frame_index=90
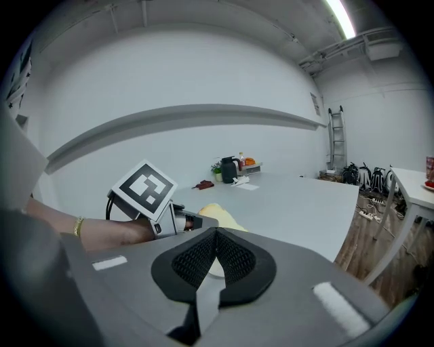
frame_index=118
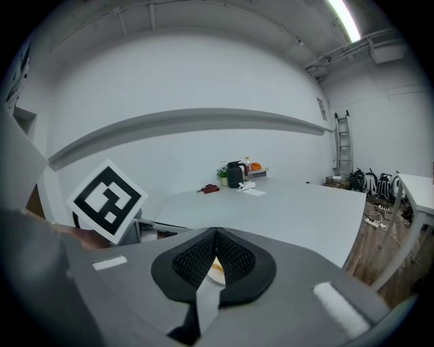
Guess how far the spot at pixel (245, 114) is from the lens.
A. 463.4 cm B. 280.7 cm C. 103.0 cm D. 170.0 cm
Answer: C. 103.0 cm
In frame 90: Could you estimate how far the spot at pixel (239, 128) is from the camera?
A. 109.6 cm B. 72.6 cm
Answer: A. 109.6 cm
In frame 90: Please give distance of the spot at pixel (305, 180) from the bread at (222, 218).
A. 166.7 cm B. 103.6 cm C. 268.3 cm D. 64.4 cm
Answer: D. 64.4 cm
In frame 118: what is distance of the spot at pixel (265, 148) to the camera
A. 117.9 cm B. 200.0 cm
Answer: A. 117.9 cm
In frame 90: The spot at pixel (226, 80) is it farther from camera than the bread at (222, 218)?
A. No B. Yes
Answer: B. Yes
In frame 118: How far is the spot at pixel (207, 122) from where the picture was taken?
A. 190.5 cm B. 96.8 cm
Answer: B. 96.8 cm
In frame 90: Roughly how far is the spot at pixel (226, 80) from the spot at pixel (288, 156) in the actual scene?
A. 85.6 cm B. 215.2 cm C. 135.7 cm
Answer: C. 135.7 cm
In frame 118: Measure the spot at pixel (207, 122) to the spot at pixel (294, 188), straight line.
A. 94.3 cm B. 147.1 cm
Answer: A. 94.3 cm
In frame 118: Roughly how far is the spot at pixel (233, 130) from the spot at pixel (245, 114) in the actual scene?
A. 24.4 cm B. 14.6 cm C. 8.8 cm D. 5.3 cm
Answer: A. 24.4 cm
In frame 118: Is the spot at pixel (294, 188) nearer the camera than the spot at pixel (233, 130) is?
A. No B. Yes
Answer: B. Yes
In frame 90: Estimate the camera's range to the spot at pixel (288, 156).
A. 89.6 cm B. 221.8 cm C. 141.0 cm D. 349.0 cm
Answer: C. 141.0 cm
